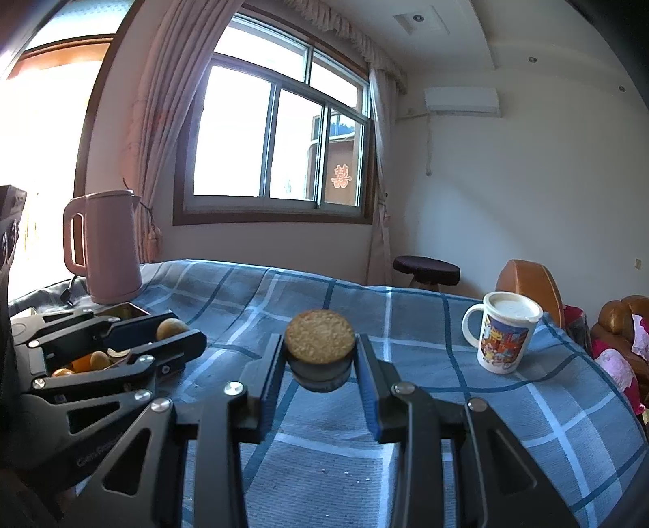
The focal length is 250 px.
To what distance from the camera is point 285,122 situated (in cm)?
154.8

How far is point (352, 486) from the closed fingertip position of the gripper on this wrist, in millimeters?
122

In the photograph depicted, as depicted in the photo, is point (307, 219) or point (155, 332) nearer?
point (155, 332)

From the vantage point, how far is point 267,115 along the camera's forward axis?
1411mm

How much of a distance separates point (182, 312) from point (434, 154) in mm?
2640

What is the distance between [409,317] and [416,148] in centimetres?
254.1

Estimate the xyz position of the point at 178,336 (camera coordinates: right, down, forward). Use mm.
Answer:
(-80, 34, 125)

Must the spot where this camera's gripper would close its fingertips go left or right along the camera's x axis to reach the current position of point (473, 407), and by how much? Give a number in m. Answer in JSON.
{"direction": "right", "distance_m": 0.051}

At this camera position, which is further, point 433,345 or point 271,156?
point 271,156

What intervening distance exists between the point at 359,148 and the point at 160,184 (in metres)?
1.893

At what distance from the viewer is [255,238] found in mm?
1519

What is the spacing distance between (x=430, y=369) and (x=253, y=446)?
0.239 meters

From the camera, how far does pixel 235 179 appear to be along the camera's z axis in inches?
55.53

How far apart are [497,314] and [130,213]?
66.8 centimetres

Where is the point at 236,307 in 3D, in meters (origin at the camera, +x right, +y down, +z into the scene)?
(-0.140, 0.051, 0.417)

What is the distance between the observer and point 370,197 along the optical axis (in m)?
2.363

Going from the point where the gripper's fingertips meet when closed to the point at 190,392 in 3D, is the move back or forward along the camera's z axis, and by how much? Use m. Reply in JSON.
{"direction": "forward", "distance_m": 0.084}

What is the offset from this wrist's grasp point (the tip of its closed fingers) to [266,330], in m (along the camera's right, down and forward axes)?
(-0.076, 0.041, 0.229)

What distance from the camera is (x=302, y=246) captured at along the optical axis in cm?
184.3

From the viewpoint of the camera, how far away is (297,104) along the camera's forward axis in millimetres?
1569

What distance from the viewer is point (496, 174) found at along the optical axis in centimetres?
173.7

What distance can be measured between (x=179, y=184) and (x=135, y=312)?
1.032 meters

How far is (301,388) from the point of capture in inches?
9.91

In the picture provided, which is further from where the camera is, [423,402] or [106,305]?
[106,305]

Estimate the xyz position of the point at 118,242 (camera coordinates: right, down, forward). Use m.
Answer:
(-0.404, -0.072, 0.382)

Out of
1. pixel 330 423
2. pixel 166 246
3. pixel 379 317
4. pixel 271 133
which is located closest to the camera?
pixel 330 423

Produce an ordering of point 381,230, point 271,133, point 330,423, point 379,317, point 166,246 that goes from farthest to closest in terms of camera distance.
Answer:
point 381,230, point 271,133, point 166,246, point 379,317, point 330,423
